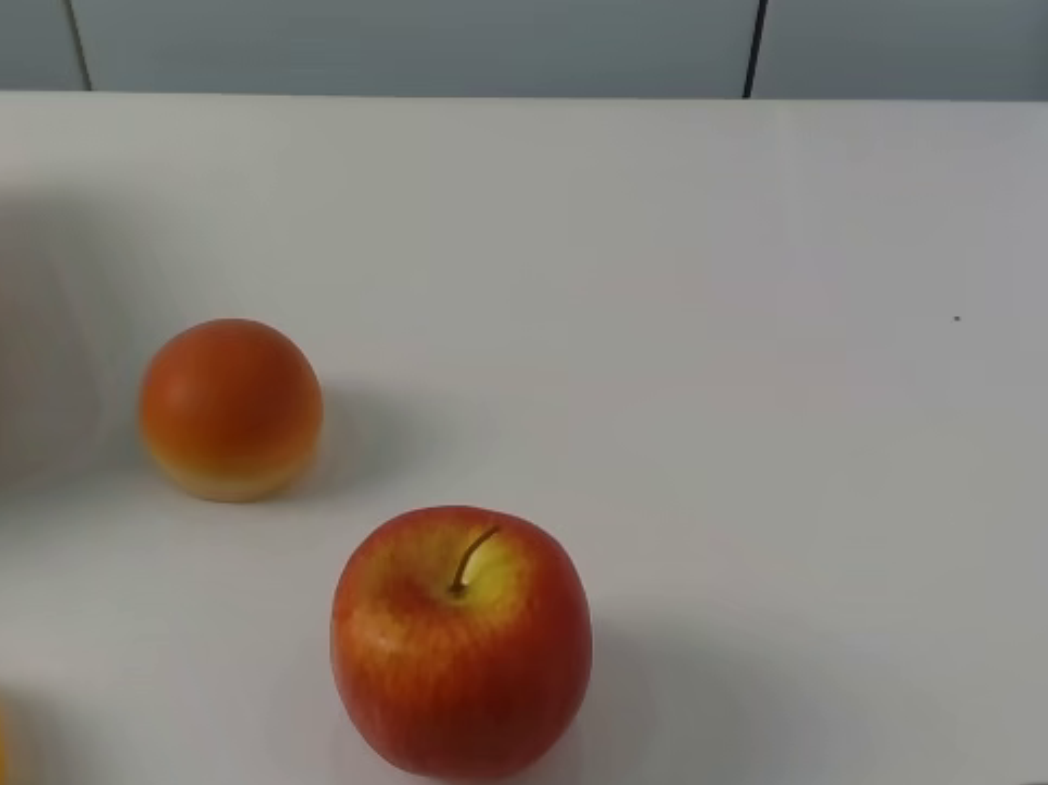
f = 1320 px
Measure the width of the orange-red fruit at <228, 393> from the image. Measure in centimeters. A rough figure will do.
~6 centimeters.

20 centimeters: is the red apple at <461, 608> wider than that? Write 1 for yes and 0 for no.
0

